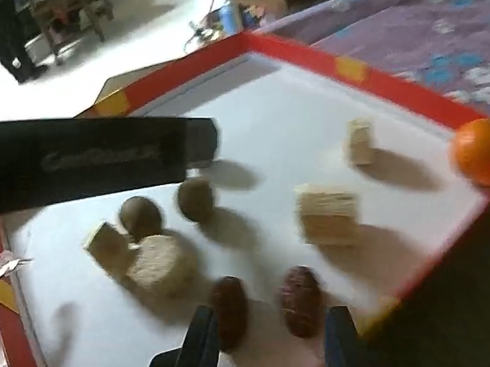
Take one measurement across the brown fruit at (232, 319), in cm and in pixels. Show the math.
Physical size ≈ 2.8 cm
Opposite edges: (224, 277), (238, 344)
Size in the image = √((238 - 224)² + (344 - 277)²) = 68 px
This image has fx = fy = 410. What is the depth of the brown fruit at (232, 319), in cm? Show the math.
Depth = focal length · physical size / size in the image = 410 · 2.8 / 68 = 16.9 cm
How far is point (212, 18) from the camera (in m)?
2.062
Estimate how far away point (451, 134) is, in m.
0.220
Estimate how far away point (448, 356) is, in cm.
14.6
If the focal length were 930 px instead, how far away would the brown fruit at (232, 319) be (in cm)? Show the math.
Depth = focal length · physical size / size in the image = 930 · 2.8 / 68 = 38.3 cm
